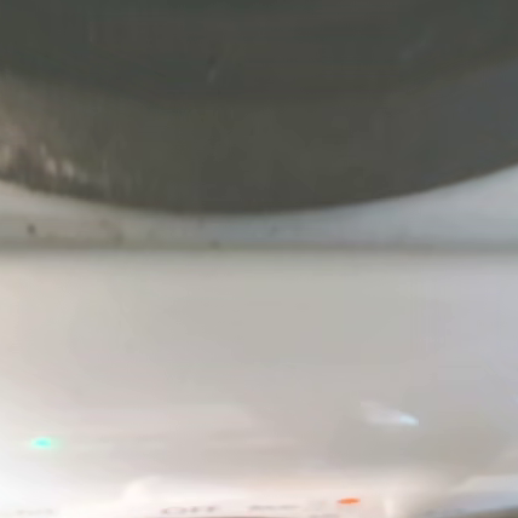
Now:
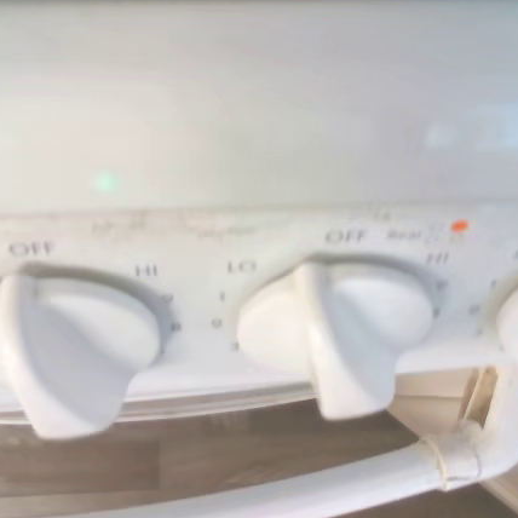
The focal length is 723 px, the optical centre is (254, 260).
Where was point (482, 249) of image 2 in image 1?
[379, 513]
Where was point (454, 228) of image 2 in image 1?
[341, 502]
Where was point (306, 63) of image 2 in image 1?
[102, 362]
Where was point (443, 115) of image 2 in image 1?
[311, 424]
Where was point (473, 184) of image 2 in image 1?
[359, 482]
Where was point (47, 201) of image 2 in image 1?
out of view
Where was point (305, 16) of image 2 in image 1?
[106, 287]
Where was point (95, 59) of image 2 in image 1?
out of view
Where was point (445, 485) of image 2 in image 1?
out of view
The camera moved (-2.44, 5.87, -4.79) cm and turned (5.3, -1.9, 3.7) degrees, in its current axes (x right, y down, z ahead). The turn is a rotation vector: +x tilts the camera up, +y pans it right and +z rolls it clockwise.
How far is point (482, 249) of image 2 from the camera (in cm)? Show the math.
In image 1: (379, 513)
Lens distortion: small
With the camera's turn undone = (379, 513) rotated by (-5.3, 1.9, -3.7) degrees = (428, 583)
Shift in y = 583 - 249 = 334 px
Pixels from centre = 583 - 260 = 323 px
Depth = (focal length * move down - pixels from centre * move ahead) / shift = (723 * 5.87 - 323 * (-4.79)) / 334 = (4244.01 - (-1547.17)) / 334 = 5791.18 / 334 = 17.3 cm
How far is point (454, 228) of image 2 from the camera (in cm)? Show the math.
In image 1: (341, 502)
Lens distortion: small
With the camera's turn undone = (341, 502) rotated by (-5.3, 1.9, -3.7) degrees = (387, 573)
Shift in y = 573 - 228 = 345 px
Pixels from centre = 573 - 260 = 313 px
Depth = (focal length * move down - pixels from centre * move ahead) / shift = (723 * 5.87 - 313 * (-4.79)) / 345 = (4244.01 - (-1499.27)) / 345 = 5743.28 / 345 = 16.6 cm
